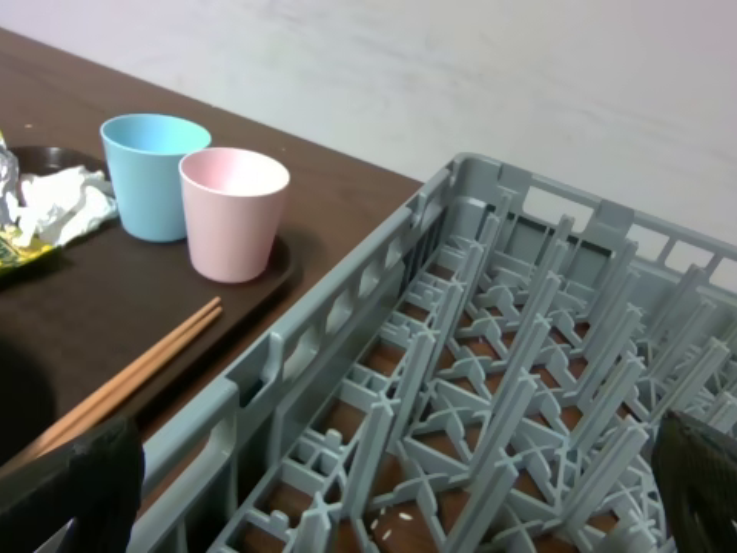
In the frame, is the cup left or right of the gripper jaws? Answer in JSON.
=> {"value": "left"}
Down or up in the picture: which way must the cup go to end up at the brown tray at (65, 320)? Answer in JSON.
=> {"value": "down"}
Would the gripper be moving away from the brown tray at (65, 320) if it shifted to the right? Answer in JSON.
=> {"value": true}
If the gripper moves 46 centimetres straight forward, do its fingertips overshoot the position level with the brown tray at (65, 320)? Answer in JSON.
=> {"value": true}
